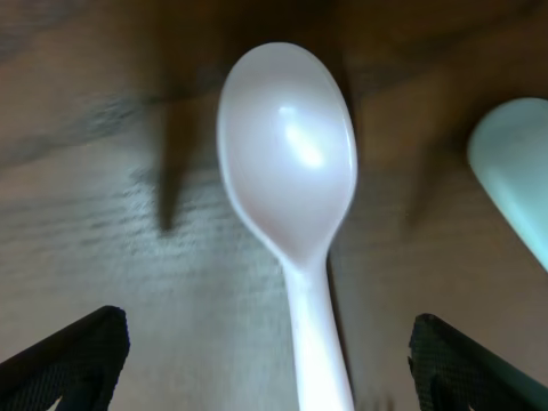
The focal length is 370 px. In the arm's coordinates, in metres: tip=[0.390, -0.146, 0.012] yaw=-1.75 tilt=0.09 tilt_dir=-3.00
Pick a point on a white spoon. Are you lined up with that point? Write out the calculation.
White spoon: at (285, 130)
Going straight down, the gripper lands at: (263, 275)
Error right in the image ≈ 0.004 m
Error up in the image ≈ 0.050 m
Image right, in the arm's axes = (cos(yaw), sin(yaw)) = (cos(-1.75), sin(-1.75)) = (-0.178, -0.984)
Image up, in the arm's axes = (-sin(yaw), cos(yaw)) = (0.984, -0.178)
Move = error right × image right + error up × image up = 0.004 × (-0.178, -0.984) + 0.050 × (0.984, -0.178) = (0.048, -0.013) m
New position = tip + move = (0.390, -0.146) + (0.048, -0.013) = (0.438, -0.159) m
Length of the move = √(0.048² + (-0.013)²) = 0.050 m
Lined up (within 0.02 m)? 0.050 ≥ 0.02, so no
